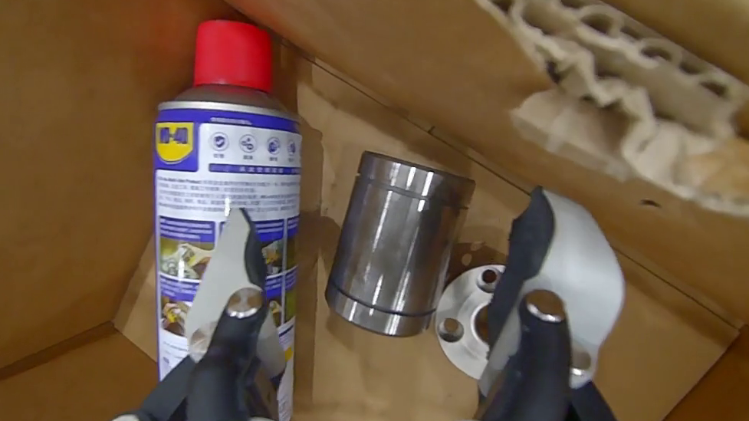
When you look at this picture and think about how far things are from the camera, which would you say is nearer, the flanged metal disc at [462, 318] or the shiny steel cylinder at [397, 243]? the shiny steel cylinder
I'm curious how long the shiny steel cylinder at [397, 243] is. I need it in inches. roughly 2.7 in
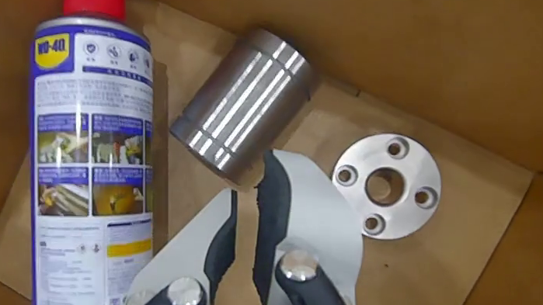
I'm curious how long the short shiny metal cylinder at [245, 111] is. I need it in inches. roughly 2.9 in
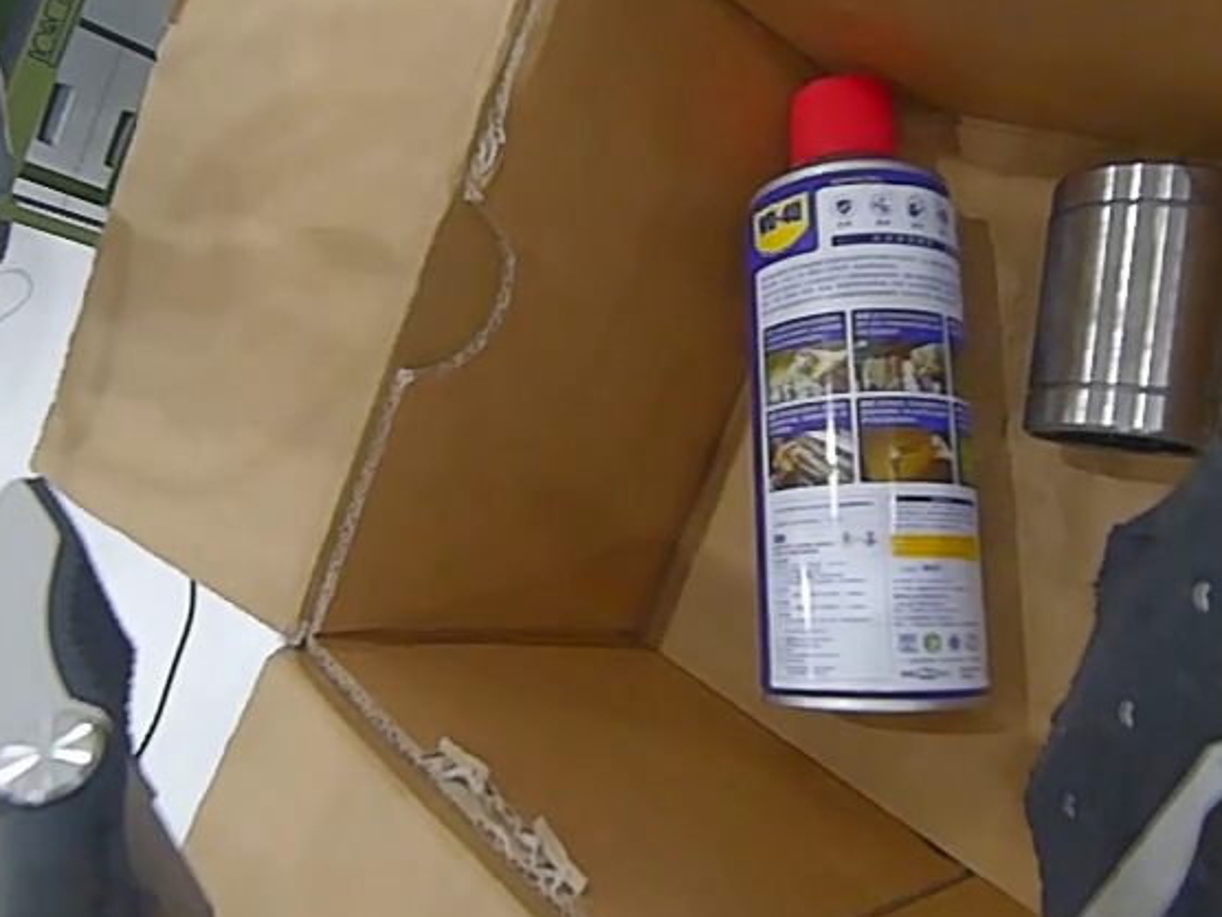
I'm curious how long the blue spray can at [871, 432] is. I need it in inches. roughly 7.4 in
